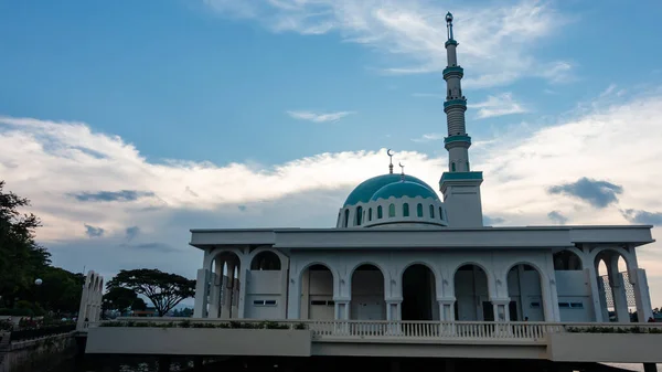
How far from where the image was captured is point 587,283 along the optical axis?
83.3 ft

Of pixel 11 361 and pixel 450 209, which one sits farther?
pixel 450 209

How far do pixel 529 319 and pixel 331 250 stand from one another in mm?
11302

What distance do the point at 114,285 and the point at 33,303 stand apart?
392 inches

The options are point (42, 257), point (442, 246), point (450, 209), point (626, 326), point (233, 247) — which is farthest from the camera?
point (42, 257)

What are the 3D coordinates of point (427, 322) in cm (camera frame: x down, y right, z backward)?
(556, 393, -1908)

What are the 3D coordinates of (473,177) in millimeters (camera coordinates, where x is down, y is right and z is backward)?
(-637, 10314, -33875)

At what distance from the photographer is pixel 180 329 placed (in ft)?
61.7

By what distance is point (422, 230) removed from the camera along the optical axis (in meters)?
23.3

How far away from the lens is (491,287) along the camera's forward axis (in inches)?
902

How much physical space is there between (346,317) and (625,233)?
15.8 m

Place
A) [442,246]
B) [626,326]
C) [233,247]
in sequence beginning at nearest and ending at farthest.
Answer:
[626,326] → [442,246] → [233,247]

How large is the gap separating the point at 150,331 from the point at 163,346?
0.80m

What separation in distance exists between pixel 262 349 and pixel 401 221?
13.6 m

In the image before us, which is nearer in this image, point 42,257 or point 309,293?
point 309,293

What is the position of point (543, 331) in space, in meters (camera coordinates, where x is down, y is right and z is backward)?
(5.69, 8.30, -18.34)

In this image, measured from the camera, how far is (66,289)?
48.4 metres

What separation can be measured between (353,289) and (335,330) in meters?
7.42

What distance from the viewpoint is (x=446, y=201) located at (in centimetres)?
3478

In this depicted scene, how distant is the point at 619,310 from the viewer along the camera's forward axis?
2612cm

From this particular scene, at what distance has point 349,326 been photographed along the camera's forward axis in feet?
64.6

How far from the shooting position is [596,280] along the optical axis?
25047mm

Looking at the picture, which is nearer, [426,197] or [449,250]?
[449,250]
